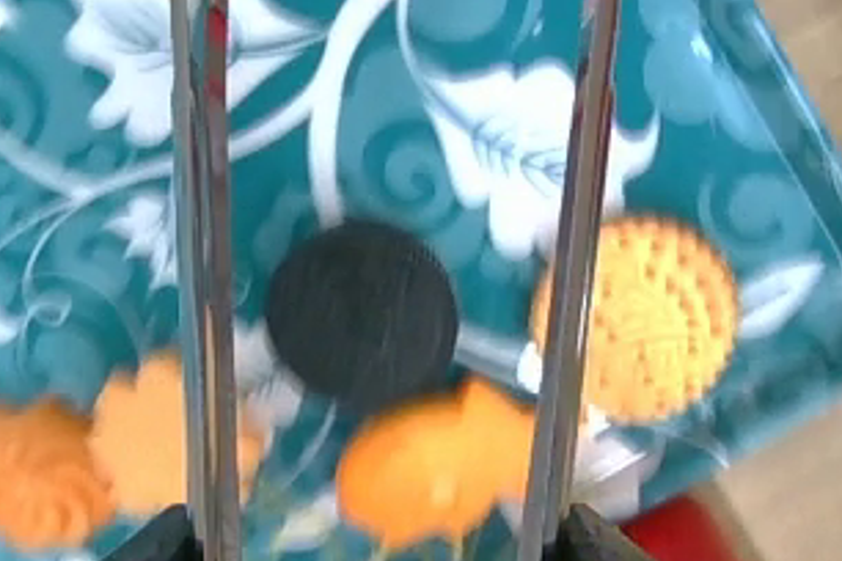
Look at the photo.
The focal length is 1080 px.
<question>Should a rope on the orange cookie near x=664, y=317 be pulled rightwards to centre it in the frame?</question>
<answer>No.</answer>
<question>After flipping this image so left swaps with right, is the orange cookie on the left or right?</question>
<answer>Left.</answer>
